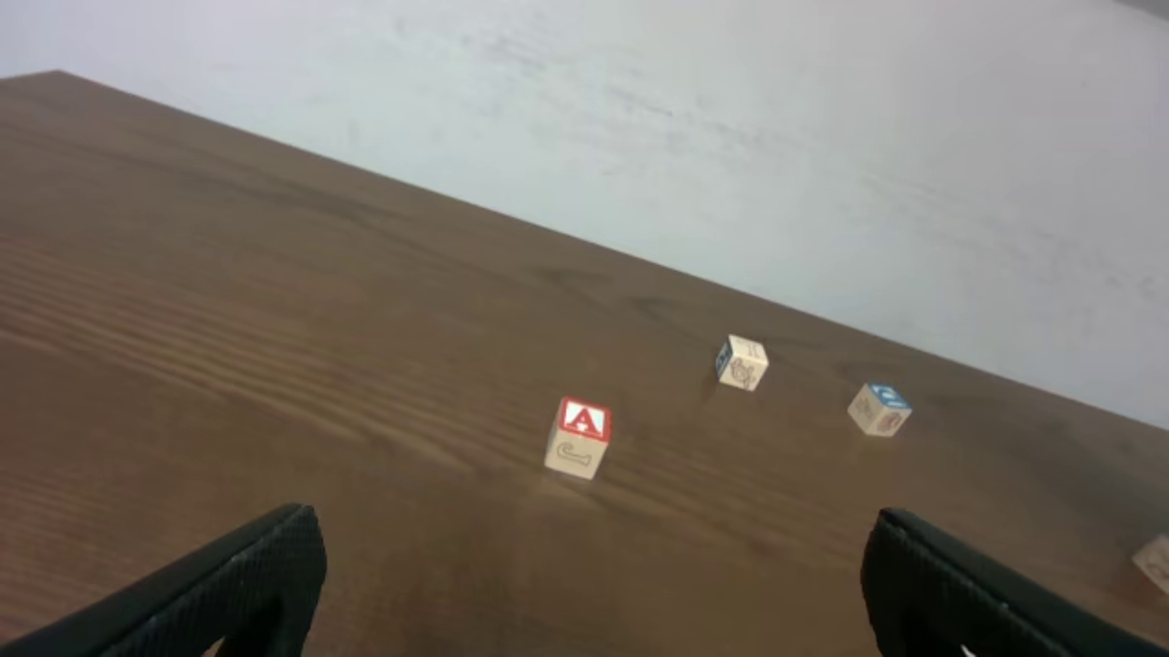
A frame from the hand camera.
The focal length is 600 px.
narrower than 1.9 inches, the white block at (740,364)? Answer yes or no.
yes
